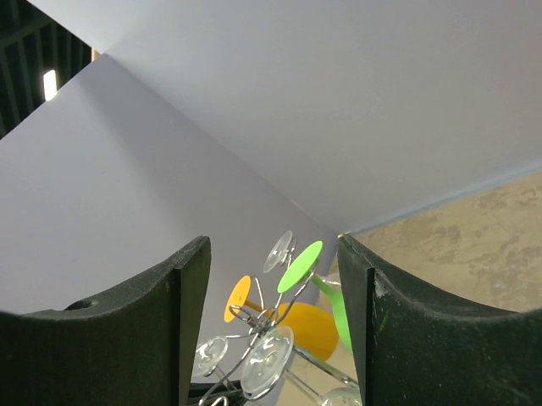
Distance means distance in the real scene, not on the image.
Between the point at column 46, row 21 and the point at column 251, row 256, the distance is 268.9 centimetres.
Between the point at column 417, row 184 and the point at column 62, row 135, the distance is 91.4 centimetres.
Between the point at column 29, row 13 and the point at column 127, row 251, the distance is 256.3 centimetres.
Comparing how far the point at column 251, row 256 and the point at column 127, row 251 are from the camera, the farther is the point at column 251, row 256.
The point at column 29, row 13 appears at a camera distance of 236.5 centimetres.
